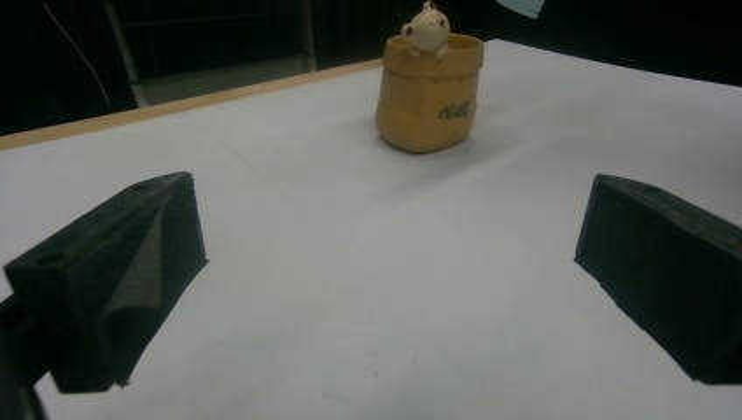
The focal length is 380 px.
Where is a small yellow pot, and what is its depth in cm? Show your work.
Position in the image: (426, 109)
Opposite edges: (420, 151), (433, 54)
Span in pixels = sqrt((433 - 420)^2 + (151 - 54)^2) = 98 px
Physical span ≈ 7.1 cm
Depth = focal length * physical span / span in pixels = 380 * 7.1 / 98 = 27.5 cm
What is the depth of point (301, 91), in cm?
42.7
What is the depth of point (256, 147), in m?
0.31
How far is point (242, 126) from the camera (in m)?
0.34
